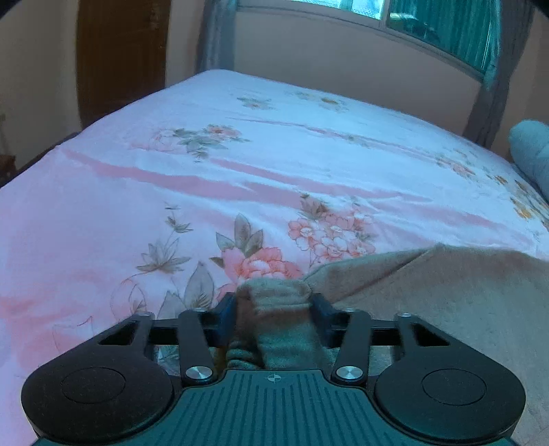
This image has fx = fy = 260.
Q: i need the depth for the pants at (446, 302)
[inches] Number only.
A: 6.1
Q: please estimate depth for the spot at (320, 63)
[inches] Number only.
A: 44.3
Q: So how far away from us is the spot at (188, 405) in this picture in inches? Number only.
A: 1.9
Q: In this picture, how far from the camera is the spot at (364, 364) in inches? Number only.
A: 2.5
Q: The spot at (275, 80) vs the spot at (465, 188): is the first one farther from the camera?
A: Yes
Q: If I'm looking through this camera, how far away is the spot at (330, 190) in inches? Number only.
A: 10.6
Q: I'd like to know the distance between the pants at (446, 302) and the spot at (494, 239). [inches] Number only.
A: 7.9
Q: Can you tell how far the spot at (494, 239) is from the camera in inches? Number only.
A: 9.9
